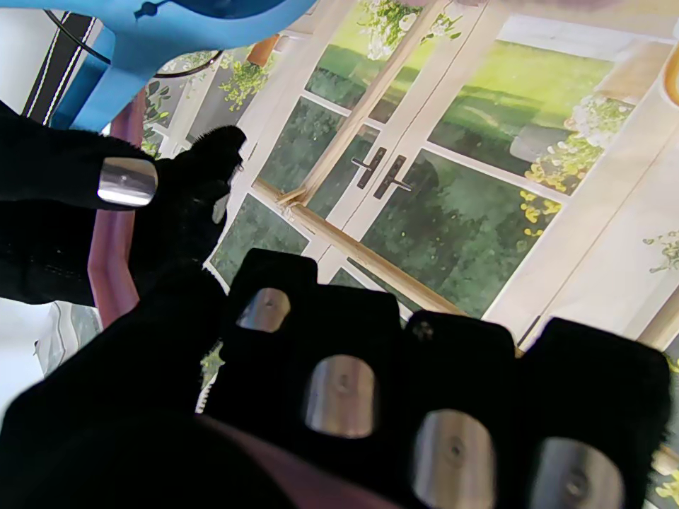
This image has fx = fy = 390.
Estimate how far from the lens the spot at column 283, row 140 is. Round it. 76 cm
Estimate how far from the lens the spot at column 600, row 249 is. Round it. 44 cm
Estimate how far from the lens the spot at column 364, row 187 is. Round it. 64 cm
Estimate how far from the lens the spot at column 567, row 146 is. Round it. 49 cm
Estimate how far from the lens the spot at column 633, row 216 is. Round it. 43 cm
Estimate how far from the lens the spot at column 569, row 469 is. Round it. 6 cm
